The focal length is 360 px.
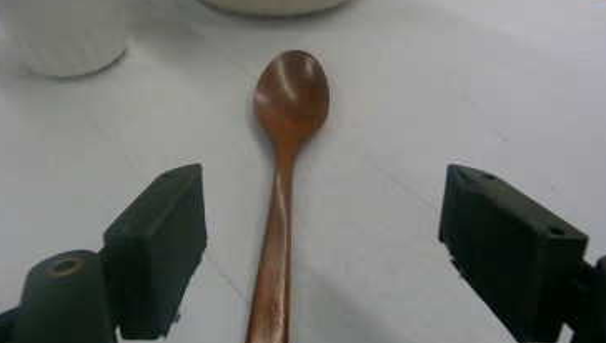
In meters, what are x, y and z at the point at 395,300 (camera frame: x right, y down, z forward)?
(0.037, 0.052, 0.147)

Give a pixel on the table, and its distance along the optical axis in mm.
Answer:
(455, 85), 233 mm

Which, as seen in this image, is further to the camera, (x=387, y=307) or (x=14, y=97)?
(x=14, y=97)

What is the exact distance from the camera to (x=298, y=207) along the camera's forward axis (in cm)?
17.1

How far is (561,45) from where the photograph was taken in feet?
0.881

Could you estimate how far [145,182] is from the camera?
0.570 feet

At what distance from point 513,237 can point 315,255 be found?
9.4 centimetres

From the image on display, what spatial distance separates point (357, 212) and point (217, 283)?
0.231ft

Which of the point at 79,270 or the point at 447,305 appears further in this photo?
the point at 447,305

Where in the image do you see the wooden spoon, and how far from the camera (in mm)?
[285, 185], 170 mm

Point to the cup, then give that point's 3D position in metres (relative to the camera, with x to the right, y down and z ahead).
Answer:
[54,19], at (-0.131, -0.080, 0.183)

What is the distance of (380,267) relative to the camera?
0.511 ft

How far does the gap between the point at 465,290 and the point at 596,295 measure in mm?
95

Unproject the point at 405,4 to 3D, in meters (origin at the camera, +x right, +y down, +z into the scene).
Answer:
(0.083, -0.136, 0.294)

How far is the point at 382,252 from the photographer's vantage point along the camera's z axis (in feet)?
0.525

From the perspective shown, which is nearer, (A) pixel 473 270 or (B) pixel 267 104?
(A) pixel 473 270

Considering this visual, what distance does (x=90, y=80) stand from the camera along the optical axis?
0.705 feet

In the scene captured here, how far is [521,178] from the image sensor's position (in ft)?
0.623

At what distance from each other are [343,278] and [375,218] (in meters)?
0.033

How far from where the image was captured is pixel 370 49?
25.2cm
